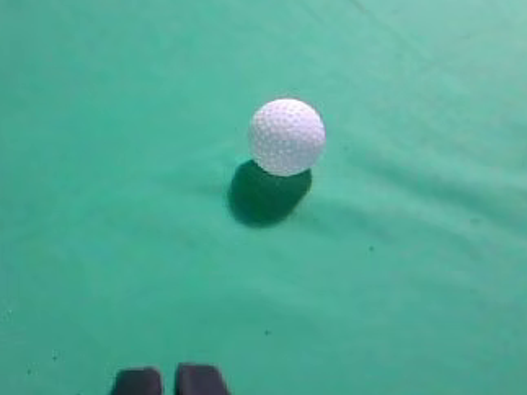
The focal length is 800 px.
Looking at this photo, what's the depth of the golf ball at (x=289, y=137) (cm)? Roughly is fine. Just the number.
40
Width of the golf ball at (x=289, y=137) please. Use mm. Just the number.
38
